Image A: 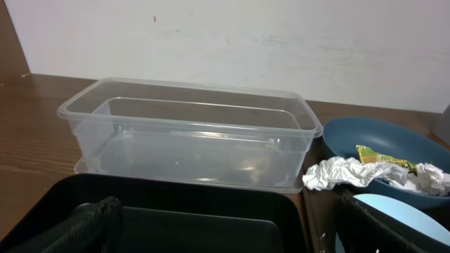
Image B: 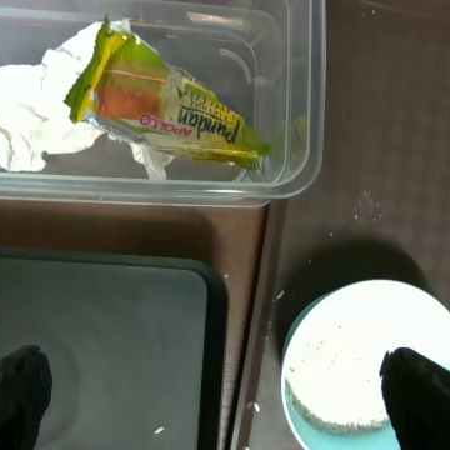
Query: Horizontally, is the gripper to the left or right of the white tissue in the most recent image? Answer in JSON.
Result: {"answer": "right"}
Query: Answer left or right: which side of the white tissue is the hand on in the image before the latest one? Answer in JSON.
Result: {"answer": "left"}
